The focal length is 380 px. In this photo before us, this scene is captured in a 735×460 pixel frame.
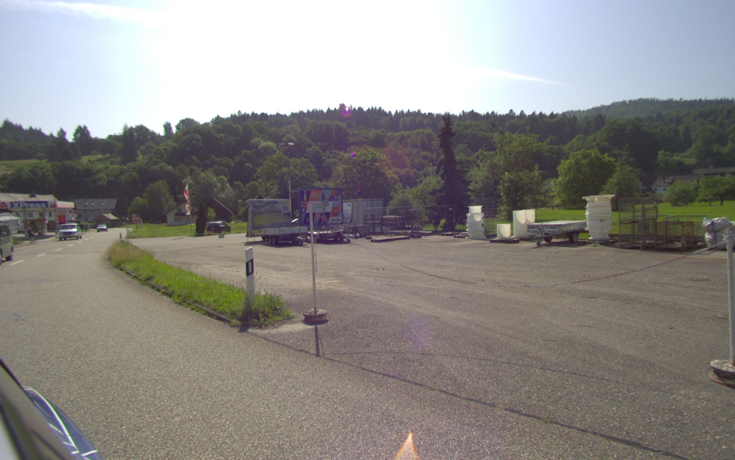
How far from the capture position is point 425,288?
8.56 m

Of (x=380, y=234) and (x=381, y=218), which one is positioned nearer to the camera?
(x=380, y=234)

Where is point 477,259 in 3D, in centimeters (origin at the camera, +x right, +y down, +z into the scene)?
(379, 100, 1324)

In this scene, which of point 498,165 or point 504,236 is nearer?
point 504,236

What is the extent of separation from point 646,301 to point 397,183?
62.9m

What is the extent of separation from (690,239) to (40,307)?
68.6ft

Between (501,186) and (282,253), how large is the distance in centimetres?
3185

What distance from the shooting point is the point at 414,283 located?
9.15m

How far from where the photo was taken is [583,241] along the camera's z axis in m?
18.4

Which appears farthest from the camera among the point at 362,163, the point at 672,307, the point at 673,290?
the point at 362,163

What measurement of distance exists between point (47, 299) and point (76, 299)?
73 centimetres

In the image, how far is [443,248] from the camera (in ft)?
59.9

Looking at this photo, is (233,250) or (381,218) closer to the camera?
(233,250)

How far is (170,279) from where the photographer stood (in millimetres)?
10228

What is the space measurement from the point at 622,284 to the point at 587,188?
82083 mm

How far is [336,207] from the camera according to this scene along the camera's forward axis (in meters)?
30.4

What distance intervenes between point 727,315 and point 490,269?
5652 millimetres

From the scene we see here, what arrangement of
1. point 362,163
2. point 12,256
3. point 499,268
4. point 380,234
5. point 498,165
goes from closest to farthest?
point 499,268 → point 12,256 → point 380,234 → point 498,165 → point 362,163

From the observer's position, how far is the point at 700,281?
8.14 metres

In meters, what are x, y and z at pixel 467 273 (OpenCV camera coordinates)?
(2.71, 1.15, 10.39)

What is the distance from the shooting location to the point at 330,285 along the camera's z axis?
959cm

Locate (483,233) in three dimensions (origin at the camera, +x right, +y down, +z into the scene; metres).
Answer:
(6.72, 0.17, 22.32)

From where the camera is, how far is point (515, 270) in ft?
34.7
